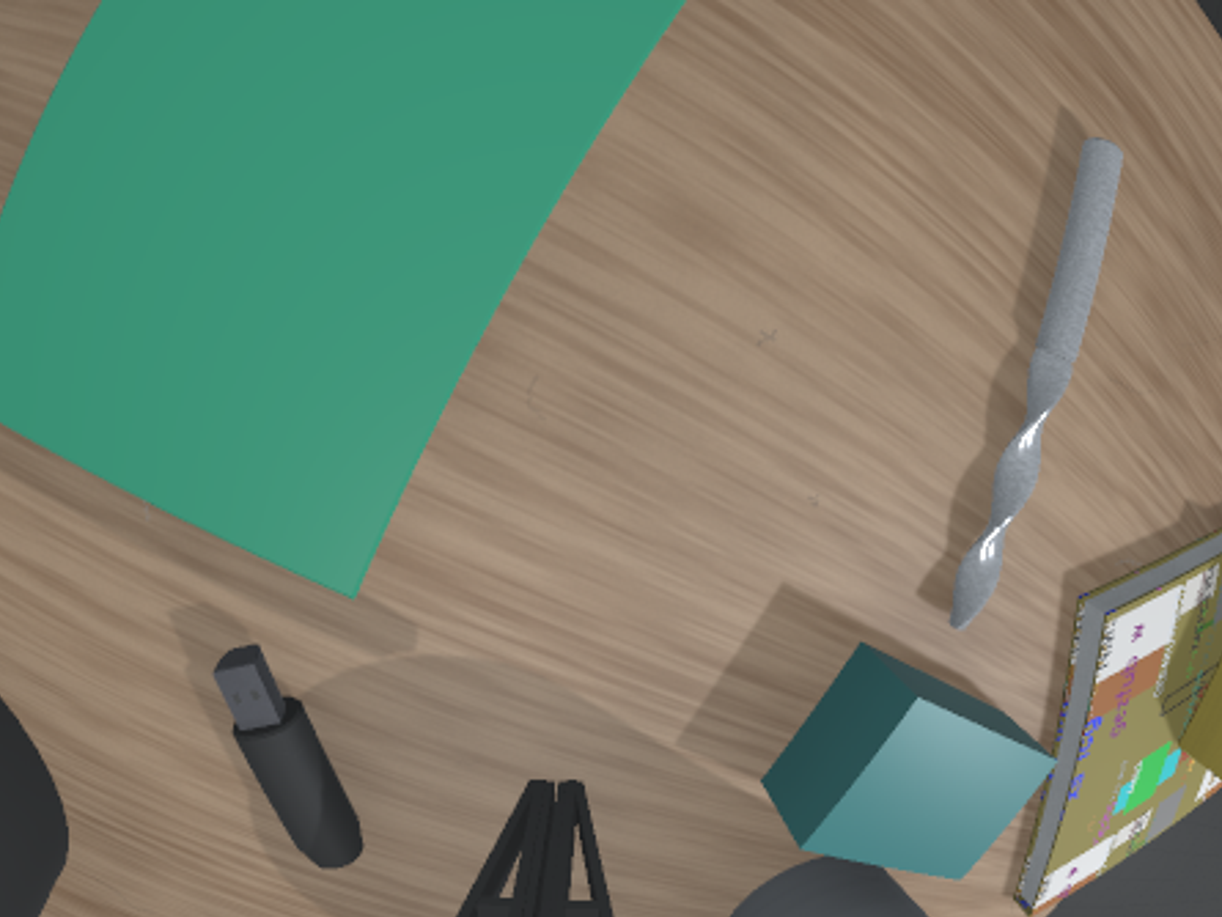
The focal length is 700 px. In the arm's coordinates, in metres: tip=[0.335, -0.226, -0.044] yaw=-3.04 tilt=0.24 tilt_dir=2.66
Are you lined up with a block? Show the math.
Block: pixel (904, 770)
Going straight down, the gripper lands at: (540, 709)
Offset right in the picture ≈ 0.065 m
Offset up in the picture ≈ -0.011 m
Picture right, in the arm's axes = (cos(yaw), sin(yaw)) = (cos(-3.04), sin(-3.04)) = (-0.995, -0.101)
Picture up, in the arm's axes = (-sin(yaw), cos(yaw)) = (0.101, -0.995)
Move = offset right · picture right + offset up · picture up = 0.065 · (-0.995, -0.101) + (-0.011) · (0.101, -0.995) = (-0.066, 0.004) m
Goal = tip + move = (0.335, -0.226) + (-0.066, 0.004) = (0.269, -0.222) m
Length of the move = √((-0.066)² + 0.004²) = 0.066 m
Lined up (within 0.02 m)? 0.066 ≥ 0.02, so no
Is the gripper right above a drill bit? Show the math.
Drill bit: pixel (1044, 369)
Going straight down, the gripper lands at: (540, 709)
Offset right in the picture ≈ 0.097 m
Offset up in the picture ≈ 0.063 m
Picture right, in the arm's axes = (cos(yaw), sin(yaw)) = (cos(-3.04), sin(-3.04)) = (-0.995, -0.101)
Picture up, in the arm's axes = (-sin(yaw), cos(yaw)) = (0.101, -0.995)
Move = offset right · picture right + offset up · picture up = 0.097 · (-0.995, -0.101) + 0.063 · (0.101, -0.995) = (-0.090, -0.072) m
Goal = tip + move = (0.335, -0.226) + (-0.090, -0.072) = (0.245, -0.298) m
Length of the move = √((-0.090)² + (-0.072)²) = 0.115 m
Lined up (within 0.02 m)? 0.115 ≥ 0.02, so no
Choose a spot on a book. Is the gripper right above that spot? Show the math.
Book: pixel (1157, 687)
Going straight down, the gripper lands at: (540, 709)
Offset right in the picture ≈ 0.164 m
Offset up in the picture ≈ -0.020 m, ignoring height (the point only appears above the landing spot because of the viewpoint)
Picture right, in the arm's axes = (cos(yaw), sin(yaw)) = (cos(-3.04), sin(-3.04)) = (-0.995, -0.101)
Picture up, in the arm's axes = (-sin(yaw), cos(yaw)) = (0.101, -0.995)
Move = offset right · picture right + offset up · picture up = 0.164 · (-0.995, -0.101) + (-0.020) · (0.101, -0.995) = (-0.165, 0.003) m
Goal = tip + move = (0.335, -0.226) + (-0.165, 0.003) = (0.170, -0.223) m
Length of the move = √((-0.165)² + 0.003²) = 0.165 m
Lined up (within 0.02 m)? 0.165 ≥ 0.02, so no
